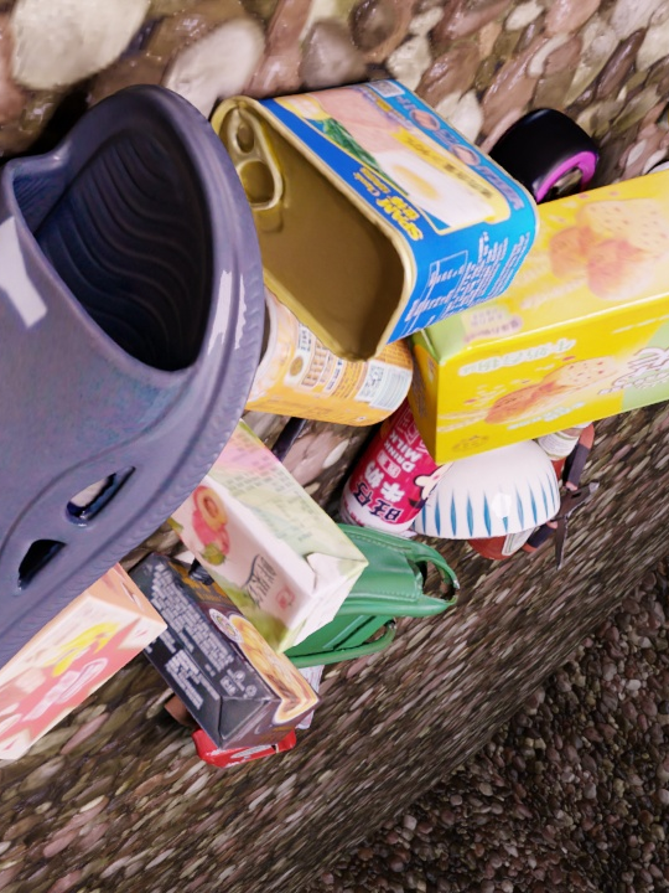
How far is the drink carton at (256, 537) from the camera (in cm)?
52.9
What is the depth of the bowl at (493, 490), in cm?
82.2
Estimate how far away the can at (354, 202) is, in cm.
42.1
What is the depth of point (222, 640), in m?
0.66
